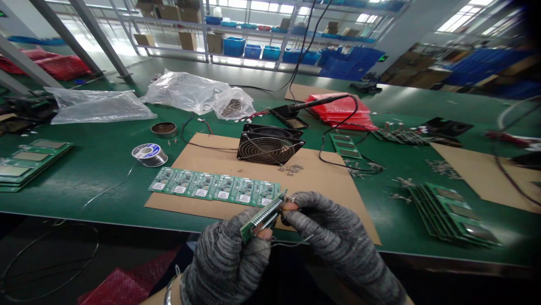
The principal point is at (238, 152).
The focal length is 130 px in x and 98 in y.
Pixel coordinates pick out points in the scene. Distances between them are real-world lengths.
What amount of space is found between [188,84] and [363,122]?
0.626 metres

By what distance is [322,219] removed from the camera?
0.144 m

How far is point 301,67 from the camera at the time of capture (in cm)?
424.8

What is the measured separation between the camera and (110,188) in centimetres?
27.4

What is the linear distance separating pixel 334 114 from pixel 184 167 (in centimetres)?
55.0

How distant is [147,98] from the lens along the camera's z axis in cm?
48.3

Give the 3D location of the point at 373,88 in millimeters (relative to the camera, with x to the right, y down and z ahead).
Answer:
(806, -504, 782)

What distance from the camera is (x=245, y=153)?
0.988ft

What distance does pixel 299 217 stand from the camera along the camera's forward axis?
145mm

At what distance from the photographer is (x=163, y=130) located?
0.391 m

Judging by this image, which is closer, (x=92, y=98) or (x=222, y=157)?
(x=222, y=157)

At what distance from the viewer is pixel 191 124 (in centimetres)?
43.9

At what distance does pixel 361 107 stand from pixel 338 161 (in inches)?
13.34

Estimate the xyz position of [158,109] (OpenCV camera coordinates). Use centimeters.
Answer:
(-32.3, -22.7, 52.8)

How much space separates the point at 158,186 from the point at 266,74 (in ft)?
18.675

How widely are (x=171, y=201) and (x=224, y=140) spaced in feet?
0.768

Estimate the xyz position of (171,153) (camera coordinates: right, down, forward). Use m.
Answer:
(-0.179, 0.004, 0.346)

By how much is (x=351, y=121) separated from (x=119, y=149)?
751 mm

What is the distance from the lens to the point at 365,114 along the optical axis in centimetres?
48.0
